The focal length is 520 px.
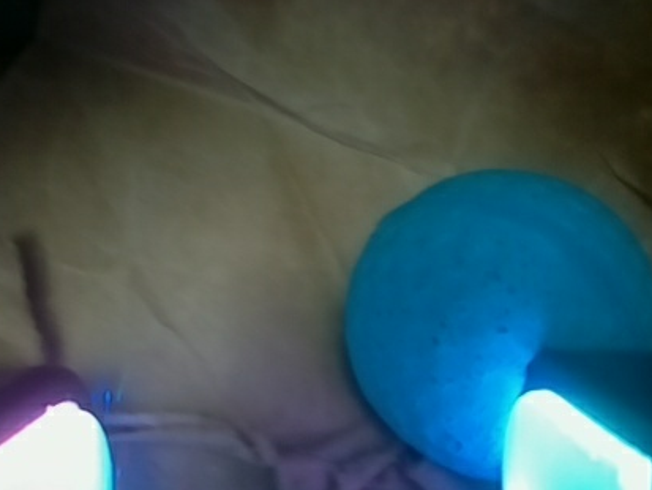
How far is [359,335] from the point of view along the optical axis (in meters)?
0.078

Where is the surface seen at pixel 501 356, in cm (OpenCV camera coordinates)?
(2.5, 1.6, 7.8)

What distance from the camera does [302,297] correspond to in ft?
0.253

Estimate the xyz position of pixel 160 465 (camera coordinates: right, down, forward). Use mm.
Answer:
(-22, 30, 69)

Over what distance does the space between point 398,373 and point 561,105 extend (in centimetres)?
5.4

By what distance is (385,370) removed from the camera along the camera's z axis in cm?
7.7

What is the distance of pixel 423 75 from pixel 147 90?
4.6 cm

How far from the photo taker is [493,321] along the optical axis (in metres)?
0.078

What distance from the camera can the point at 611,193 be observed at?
0.095m

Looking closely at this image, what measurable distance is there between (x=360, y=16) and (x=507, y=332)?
0.054m

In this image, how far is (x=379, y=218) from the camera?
0.281ft

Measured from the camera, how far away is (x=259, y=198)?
80mm

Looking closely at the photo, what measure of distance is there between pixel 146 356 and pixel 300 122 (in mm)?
44

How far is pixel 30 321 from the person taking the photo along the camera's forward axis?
69 millimetres

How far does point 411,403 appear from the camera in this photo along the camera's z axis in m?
0.077

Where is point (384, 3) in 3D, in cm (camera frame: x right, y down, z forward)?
(1.0, -3.9, 8.2)

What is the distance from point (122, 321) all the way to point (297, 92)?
0.146 ft
